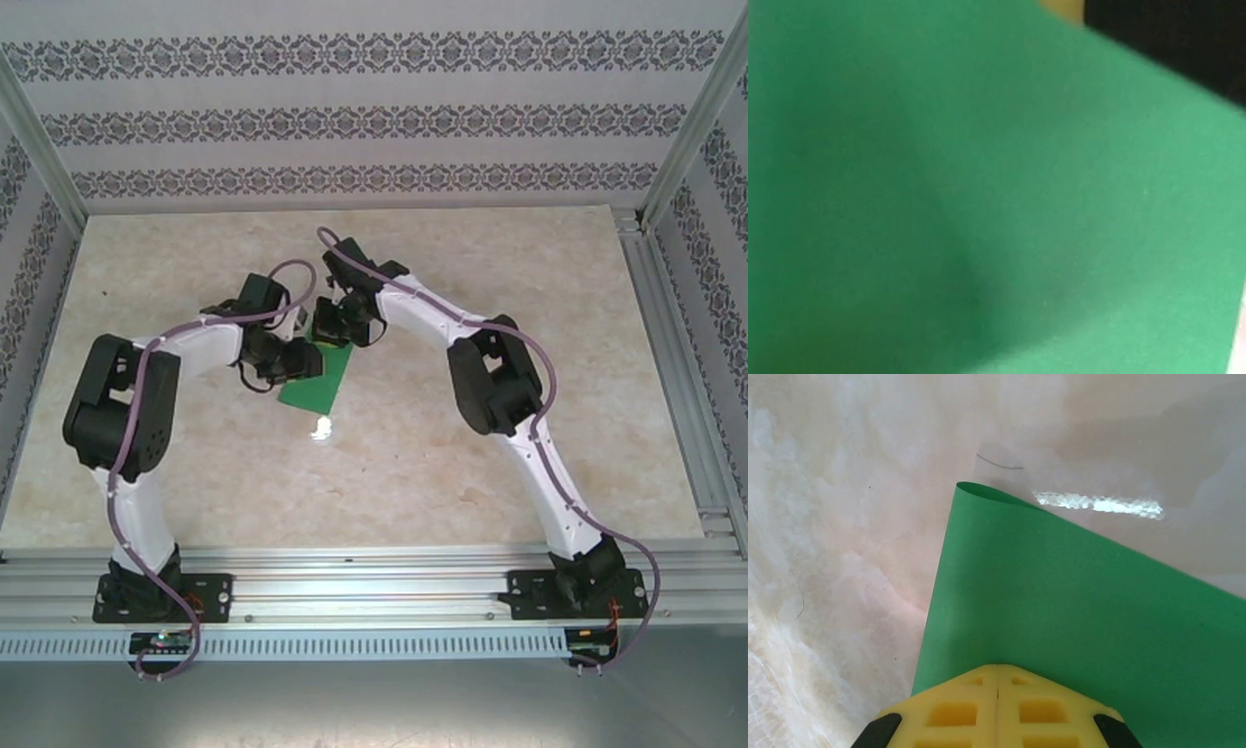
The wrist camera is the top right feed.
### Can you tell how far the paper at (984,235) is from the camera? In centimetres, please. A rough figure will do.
From the lens, the paper at (984,235) is about 10 centimetres away.

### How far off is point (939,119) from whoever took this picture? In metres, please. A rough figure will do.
In camera coordinates, point (939,119) has a depth of 0.09 metres.

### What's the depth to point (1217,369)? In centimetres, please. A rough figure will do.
Measured from the camera, point (1217,369) is 13 centimetres away.

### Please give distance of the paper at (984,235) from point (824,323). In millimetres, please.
Straight-line distance, the paper at (984,235) to point (824,323): 25 millimetres.

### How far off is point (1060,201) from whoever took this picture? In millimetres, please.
From where the picture was taken, point (1060,201) is about 105 millimetres away.

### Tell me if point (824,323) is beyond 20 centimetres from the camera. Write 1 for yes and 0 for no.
0

